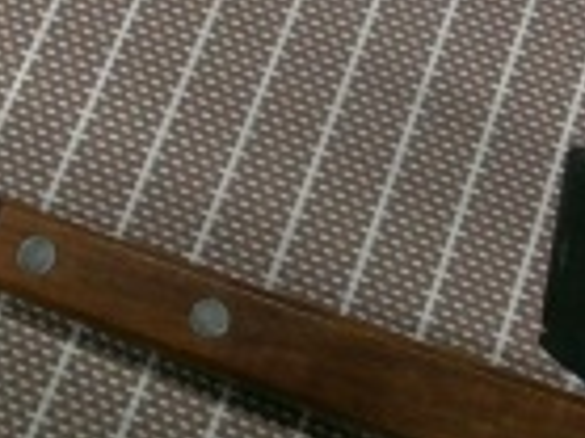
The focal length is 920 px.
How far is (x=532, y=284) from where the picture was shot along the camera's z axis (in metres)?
0.159

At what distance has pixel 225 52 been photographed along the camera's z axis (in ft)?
0.507

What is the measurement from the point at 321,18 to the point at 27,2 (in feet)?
0.167

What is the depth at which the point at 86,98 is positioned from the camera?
0.148m

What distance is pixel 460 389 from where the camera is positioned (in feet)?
0.463

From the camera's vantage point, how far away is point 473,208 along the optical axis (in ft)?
0.522

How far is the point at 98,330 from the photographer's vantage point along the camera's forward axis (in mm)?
139

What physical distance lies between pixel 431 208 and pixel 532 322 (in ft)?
0.079

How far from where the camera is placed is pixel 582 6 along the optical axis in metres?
0.169

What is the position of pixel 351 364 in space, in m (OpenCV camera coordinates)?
(0.008, 0.021, 0.139)

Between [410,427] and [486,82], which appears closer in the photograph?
[410,427]

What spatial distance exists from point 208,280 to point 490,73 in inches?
2.48

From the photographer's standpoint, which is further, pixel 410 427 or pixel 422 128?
pixel 422 128

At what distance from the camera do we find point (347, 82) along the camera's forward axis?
0.518 ft

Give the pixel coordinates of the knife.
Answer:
[48,267]

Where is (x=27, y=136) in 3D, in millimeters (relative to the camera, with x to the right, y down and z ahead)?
(-44, -13, 145)
